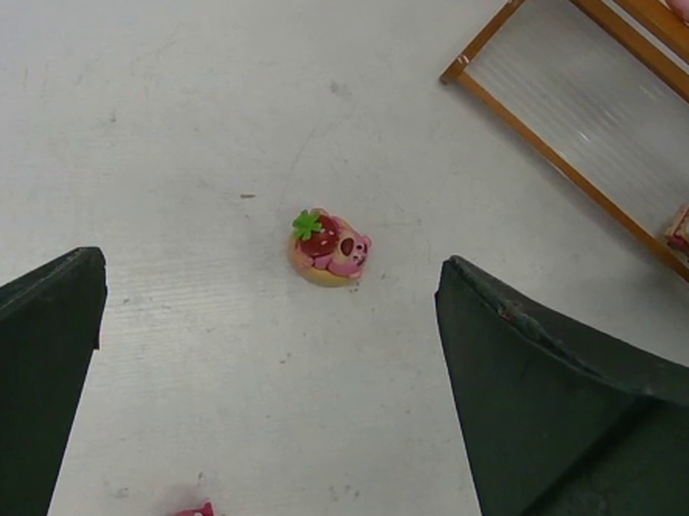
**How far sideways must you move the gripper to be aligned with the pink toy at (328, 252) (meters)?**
Right 0.032 meters

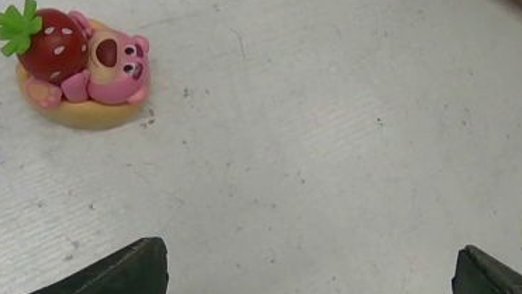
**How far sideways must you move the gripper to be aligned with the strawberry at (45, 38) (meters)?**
Left 0.114 meters

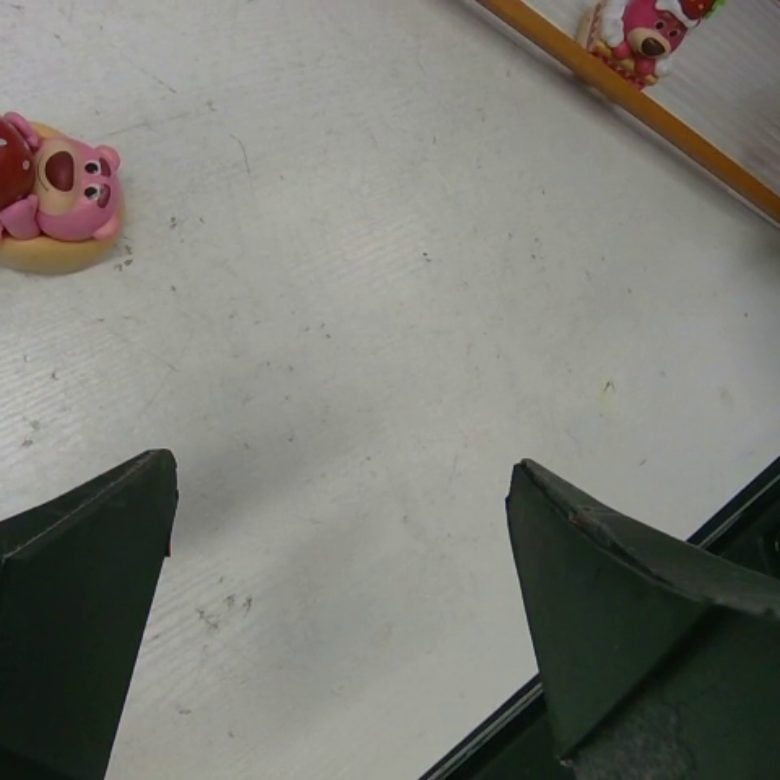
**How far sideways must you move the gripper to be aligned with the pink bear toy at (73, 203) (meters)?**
Left 0.097 meters

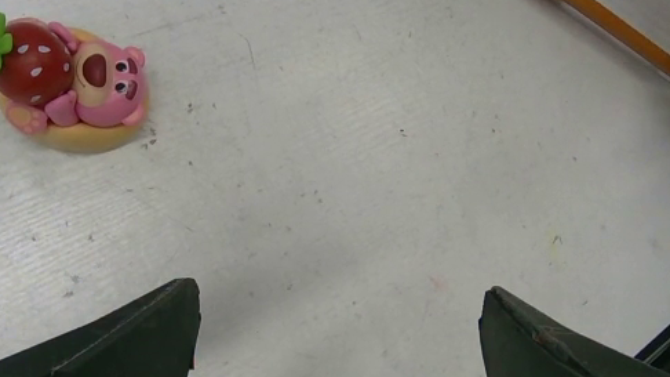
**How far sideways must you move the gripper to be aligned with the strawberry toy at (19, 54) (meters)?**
Left 0.120 meters

